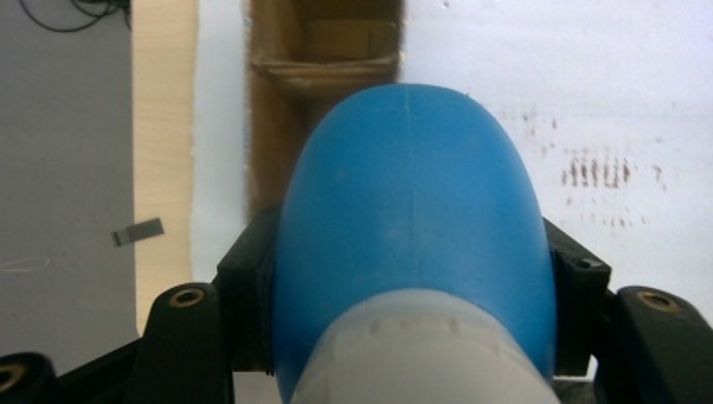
The photo places the blue bottle near (x=409, y=219) at a depth of 3 inches.
The distance separating the blue bottle near (x=409, y=219) and the surface at (x=169, y=22) is roughly 19 inches.
The Euclidean distance from the surface at (x=419, y=165) to the surface at (x=108, y=127) measures 50 inches.
The camera depth at the surface at (x=359, y=278) is 3 inches.
The surface at (x=169, y=22) appears at a camera distance of 17 inches.
